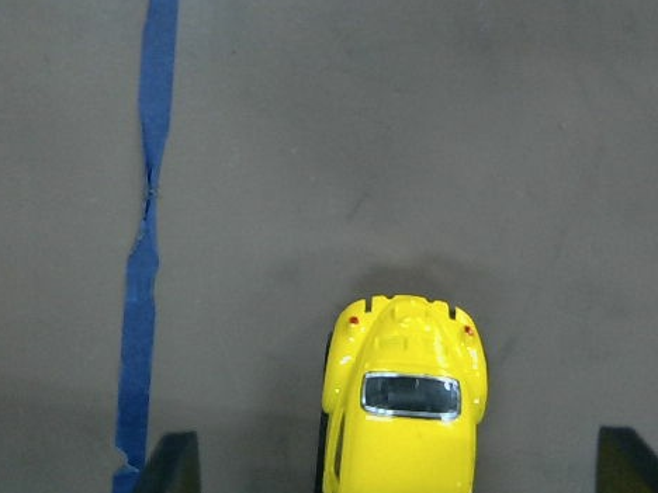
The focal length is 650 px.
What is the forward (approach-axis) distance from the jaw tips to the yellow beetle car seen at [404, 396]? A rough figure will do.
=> That'd be 1 cm.
